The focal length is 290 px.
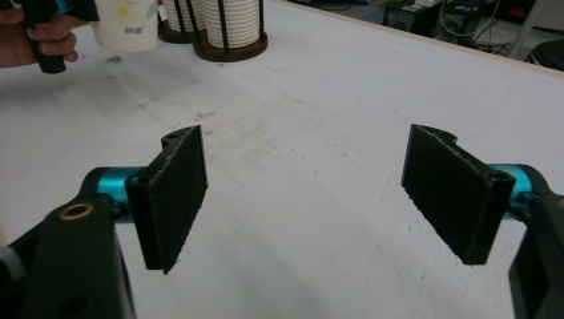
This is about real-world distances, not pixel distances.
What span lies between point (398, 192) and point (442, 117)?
4.59 inches

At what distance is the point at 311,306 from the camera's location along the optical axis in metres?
0.159

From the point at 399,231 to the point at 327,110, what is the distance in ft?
0.478

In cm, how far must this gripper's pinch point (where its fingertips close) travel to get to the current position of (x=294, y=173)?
12.0

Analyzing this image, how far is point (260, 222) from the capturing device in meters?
0.200

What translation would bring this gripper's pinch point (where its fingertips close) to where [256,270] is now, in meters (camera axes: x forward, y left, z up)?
(0.062, 0.024, -0.061)

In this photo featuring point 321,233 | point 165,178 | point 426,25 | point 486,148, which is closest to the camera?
point 165,178

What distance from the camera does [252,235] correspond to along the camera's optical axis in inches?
7.58

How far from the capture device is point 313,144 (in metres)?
0.258

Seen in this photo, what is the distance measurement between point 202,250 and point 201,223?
0.021m

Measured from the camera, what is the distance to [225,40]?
0.371m

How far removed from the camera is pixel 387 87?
326 millimetres

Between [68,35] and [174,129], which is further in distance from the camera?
[68,35]

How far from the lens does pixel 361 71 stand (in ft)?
1.169

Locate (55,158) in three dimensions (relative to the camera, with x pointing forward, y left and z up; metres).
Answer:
(0.254, 0.201, 0.000)

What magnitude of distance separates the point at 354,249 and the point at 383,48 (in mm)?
319

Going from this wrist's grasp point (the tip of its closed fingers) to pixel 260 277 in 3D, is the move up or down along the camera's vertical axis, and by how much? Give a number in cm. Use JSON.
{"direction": "down", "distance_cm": 6.4}

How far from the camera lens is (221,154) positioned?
0.825 feet

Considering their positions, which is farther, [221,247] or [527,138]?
[527,138]

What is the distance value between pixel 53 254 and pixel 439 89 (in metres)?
0.358

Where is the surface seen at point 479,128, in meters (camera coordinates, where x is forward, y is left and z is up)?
(0.268, -0.185, 0.029)

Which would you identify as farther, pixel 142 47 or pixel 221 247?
pixel 142 47

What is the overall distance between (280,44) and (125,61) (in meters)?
0.216

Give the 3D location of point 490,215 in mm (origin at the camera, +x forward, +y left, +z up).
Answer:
(71, -52, -14)

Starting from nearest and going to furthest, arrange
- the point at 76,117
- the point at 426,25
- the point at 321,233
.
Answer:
the point at 321,233
the point at 76,117
the point at 426,25

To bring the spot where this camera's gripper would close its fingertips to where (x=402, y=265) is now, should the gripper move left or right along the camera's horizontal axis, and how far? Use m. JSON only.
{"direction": "right", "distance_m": 0.064}

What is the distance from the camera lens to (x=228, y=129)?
278mm
